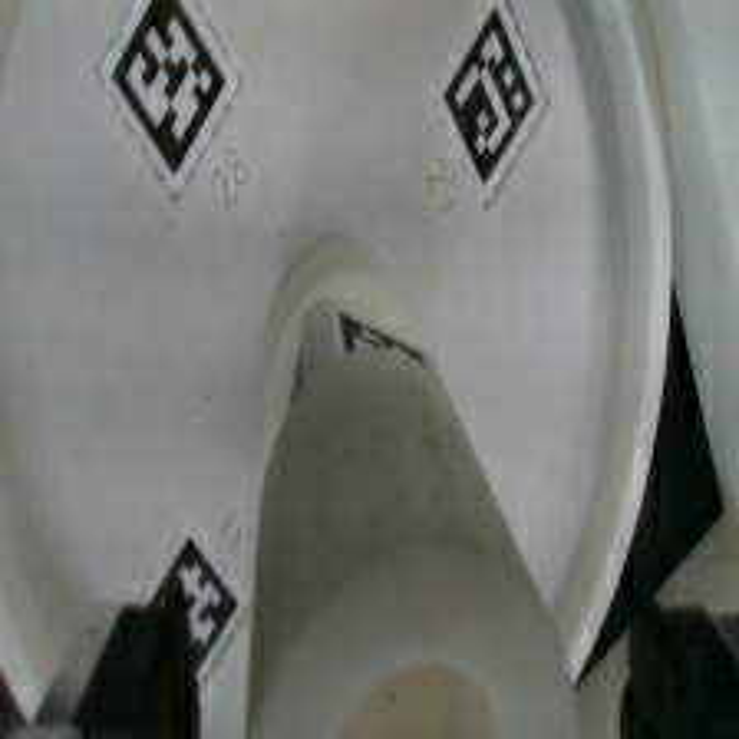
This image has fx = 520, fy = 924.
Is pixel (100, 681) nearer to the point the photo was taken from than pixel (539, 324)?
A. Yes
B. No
A
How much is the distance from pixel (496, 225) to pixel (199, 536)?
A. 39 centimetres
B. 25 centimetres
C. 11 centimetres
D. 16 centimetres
C
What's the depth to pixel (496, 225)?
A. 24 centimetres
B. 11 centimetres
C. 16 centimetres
C
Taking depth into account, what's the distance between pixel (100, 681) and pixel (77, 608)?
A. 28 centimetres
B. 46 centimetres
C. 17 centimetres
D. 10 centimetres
D
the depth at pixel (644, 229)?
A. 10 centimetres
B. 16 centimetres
B
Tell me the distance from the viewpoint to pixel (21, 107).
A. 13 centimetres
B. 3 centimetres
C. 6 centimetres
A
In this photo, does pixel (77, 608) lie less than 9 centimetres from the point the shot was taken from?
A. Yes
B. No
B
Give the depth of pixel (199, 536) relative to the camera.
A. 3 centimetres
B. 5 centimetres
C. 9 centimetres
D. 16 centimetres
D
